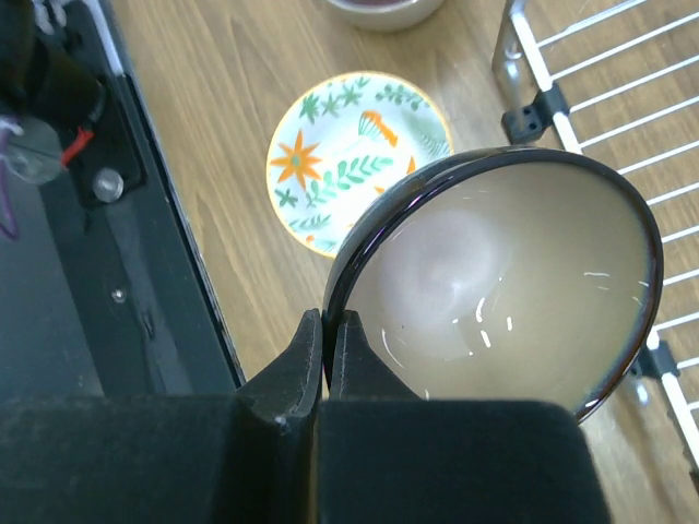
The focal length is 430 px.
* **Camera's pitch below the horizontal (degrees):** 77
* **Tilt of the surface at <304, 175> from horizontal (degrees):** 64
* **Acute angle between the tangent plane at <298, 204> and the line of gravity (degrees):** 23
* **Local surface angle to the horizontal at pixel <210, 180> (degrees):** 0
